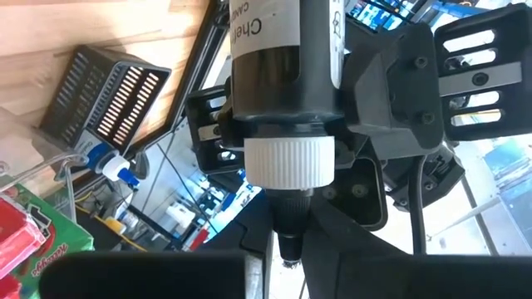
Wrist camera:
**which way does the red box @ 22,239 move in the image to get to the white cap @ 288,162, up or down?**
up

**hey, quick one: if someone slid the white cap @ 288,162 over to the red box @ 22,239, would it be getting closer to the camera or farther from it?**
farther

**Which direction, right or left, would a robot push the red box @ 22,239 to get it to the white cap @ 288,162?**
right

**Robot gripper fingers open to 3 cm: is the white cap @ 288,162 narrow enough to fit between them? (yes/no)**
yes

